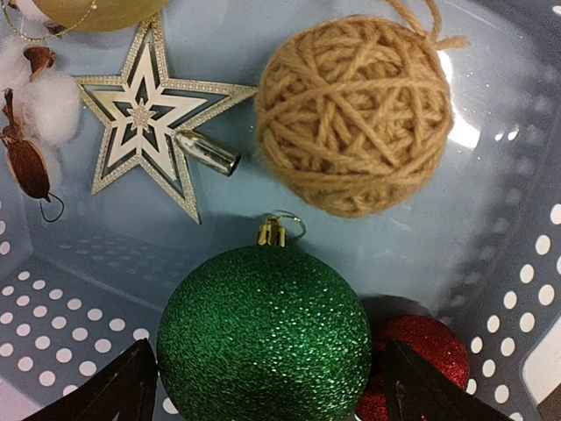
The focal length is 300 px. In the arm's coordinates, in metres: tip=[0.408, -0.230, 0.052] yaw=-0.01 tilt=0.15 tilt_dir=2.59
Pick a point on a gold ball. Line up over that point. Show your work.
Gold ball: pixel (111, 15)
Where the gripper would land: (271, 360)
Error right in the image ~ -0.045 m
Error up in the image ~ 0.110 m
Image right, in the arm's axes = (cos(yaw), sin(yaw)) = (cos(-0.01), sin(-0.01)) = (1.000, -0.010)
Image up, in the arm's axes = (-sin(yaw), cos(yaw)) = (0.010, 1.000)
Move = error right * image right + error up * image up = -0.045 * (1.000, -0.010) + 0.110 * (0.010, 1.000) = (-0.044, 0.110) m
New position = tip + move = (0.408, -0.230) + (-0.044, 0.110) = (0.364, -0.120) m
Distance to move = sqrt((-0.044)**2 + 0.110**2) = 0.118 m
Lined up already (within 0.02 m)? 0.118 >= 0.02, so no
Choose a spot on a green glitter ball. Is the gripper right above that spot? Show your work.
Green glitter ball: pixel (264, 335)
Where the gripper would land: (271, 360)
Error right in the image ~ -0.001 m
Error up in the image ~ 0.020 m
Image right, in the arm's axes = (cos(yaw), sin(yaw)) = (cos(-0.01), sin(-0.01)) = (1.000, -0.010)
Image up, in the arm's axes = (-sin(yaw), cos(yaw)) = (0.010, 1.000)
Move = error right * image right + error up * image up = -0.001 * (1.000, -0.010) + 0.020 * (0.010, 1.000) = (-0.001, 0.020) m
New position = tip + move = (0.408, -0.230) + (-0.001, 0.020) = (0.407, -0.210) m
Distance to move = sqrt((-0.001)**2 + 0.020**2) = 0.02002 m
Lined up (within 0.02 m)? 0.02002 >= 0.02, so no
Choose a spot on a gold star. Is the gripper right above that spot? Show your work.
Gold star: pixel (143, 105)
Where the gripper would land: (271, 360)
Error right in the image ~ -0.056 m
Error up in the image ~ 0.081 m
Image right, in the arm's axes = (cos(yaw), sin(yaw)) = (cos(-0.01), sin(-0.01)) = (1.000, -0.010)
Image up, in the arm's axes = (-sin(yaw), cos(yaw)) = (0.010, 1.000)
Move = error right * image right + error up * image up = -0.056 * (1.000, -0.010) + 0.081 * (0.010, 1.000) = (-0.055, 0.082) m
New position = tip + move = (0.408, -0.230) + (-0.055, 0.082) = (0.353, -0.148) m
Distance to move = sqrt((-0.055)**2 + 0.082**2) = 0.099 m
Lined up (within 0.02 m)? 0.099 >= 0.02, so no
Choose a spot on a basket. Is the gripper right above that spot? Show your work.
Basket: pixel (468, 252)
Where the gripper would land: (271, 360)
Error right in the image ~ 0.087 m
Error up in the image ~ 0.020 m
Image right, in the arm's axes = (cos(yaw), sin(yaw)) = (cos(-0.01), sin(-0.01)) = (1.000, -0.010)
Image up, in the arm's axes = (-sin(yaw), cos(yaw)) = (0.010, 1.000)
Move = error right * image right + error up * image up = 0.087 * (1.000, -0.010) + 0.020 * (0.010, 1.000) = (0.087, 0.019) m
New position = tip + move = (0.408, -0.230) + (0.087, 0.019) = (0.495, -0.211) m
Distance to move = sqrt(0.087**2 + 0.019**2) = 0.089 m
Lined up (within 0.02 m)? 0.089 >= 0.02, so no
